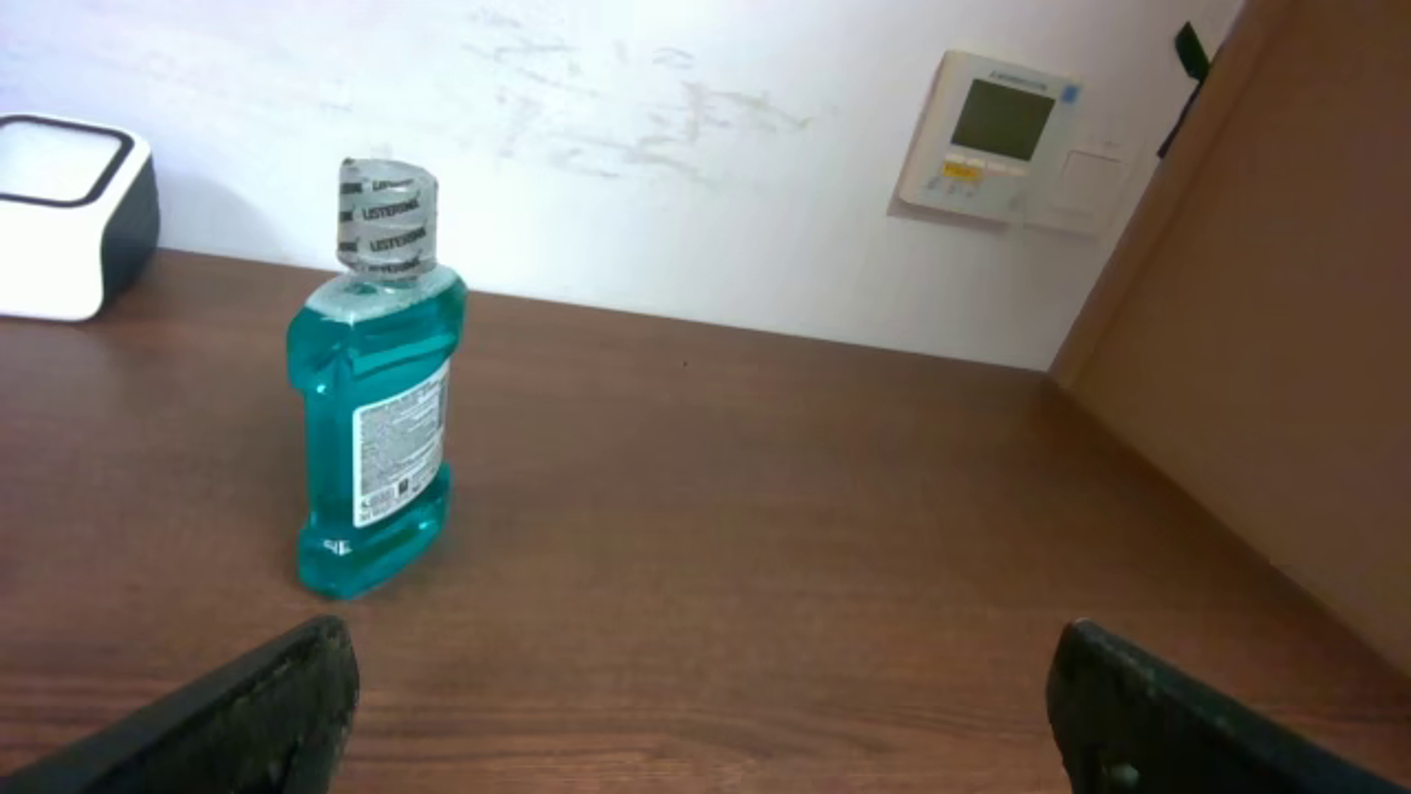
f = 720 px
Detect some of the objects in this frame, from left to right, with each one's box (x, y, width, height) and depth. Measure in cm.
1. white and black device: [0, 115, 159, 205], 41.4 cm
2. teal mouthwash bottle: [287, 159, 180, 439], 24.9 cm
3. white wall thermostat: [900, 51, 229, 181], 62.1 cm

